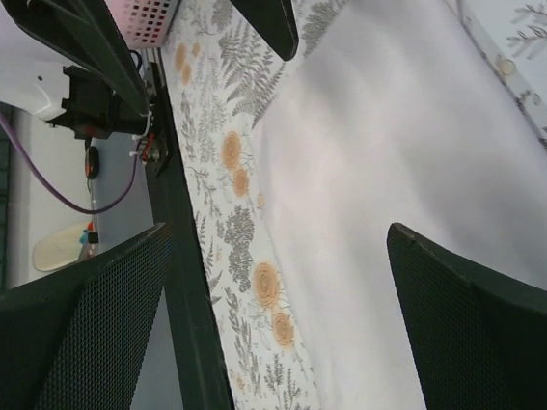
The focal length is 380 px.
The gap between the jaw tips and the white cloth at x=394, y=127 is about 126 millimetres.
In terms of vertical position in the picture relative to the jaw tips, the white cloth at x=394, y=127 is further up.
